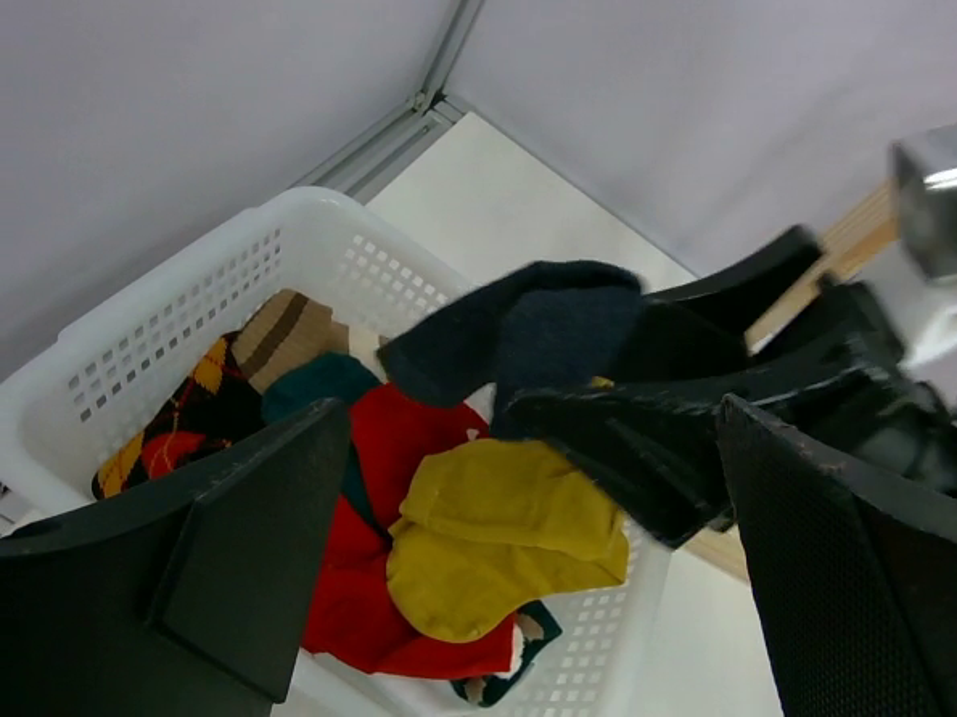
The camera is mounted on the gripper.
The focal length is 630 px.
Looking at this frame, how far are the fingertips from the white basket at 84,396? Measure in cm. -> 28.6 cm.
